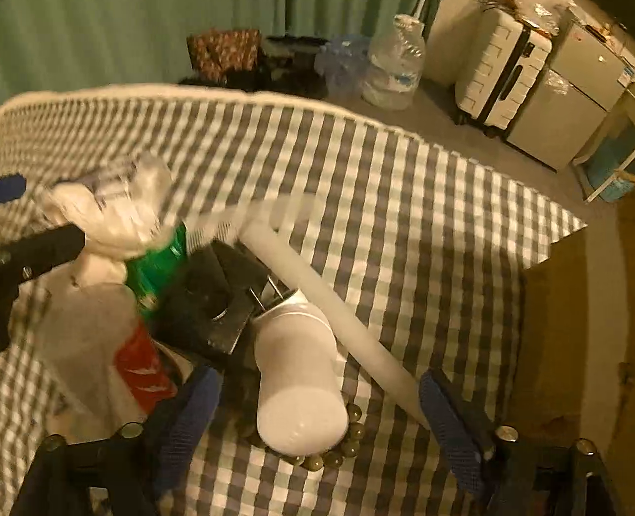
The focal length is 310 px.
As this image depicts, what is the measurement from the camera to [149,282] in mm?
176

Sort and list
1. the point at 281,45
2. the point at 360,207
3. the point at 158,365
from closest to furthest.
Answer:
1. the point at 158,365
2. the point at 360,207
3. the point at 281,45

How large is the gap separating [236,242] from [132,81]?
999 mm

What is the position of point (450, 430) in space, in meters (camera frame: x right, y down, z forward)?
(0.042, 0.053, 0.078)

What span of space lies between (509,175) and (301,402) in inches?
57.26

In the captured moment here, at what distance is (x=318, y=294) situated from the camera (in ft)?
0.622

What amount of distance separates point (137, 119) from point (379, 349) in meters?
0.317

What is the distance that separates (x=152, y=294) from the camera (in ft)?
0.572

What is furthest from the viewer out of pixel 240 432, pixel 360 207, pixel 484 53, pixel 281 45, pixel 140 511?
pixel 281 45

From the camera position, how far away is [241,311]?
0.551 feet

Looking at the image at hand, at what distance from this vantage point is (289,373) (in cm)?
10.0

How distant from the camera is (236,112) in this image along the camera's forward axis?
0.257 m

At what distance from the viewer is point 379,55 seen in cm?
104.4

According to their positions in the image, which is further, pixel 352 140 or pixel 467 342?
pixel 352 140

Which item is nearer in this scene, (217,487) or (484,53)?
(217,487)

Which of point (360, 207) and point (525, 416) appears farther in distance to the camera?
point (360, 207)

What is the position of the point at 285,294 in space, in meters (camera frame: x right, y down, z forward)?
(-0.018, 0.021, 0.177)

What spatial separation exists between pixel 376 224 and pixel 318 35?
1.859 metres

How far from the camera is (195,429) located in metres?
0.083

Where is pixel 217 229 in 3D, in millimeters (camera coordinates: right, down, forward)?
(-72, -21, 213)

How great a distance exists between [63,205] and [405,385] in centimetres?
22.3

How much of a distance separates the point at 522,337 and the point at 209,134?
309 millimetres

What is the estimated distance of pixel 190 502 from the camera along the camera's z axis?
0.429 ft
